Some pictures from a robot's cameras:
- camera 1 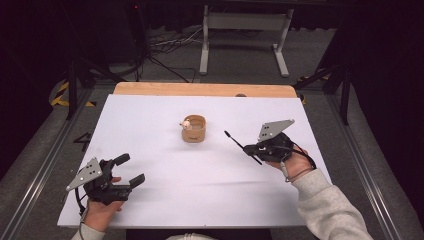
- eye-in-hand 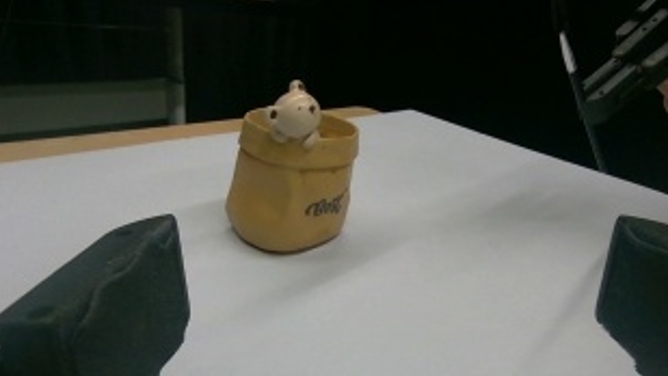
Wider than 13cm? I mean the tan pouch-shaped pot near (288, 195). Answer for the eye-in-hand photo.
No.

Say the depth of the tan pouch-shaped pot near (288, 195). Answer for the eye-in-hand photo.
29.2cm.

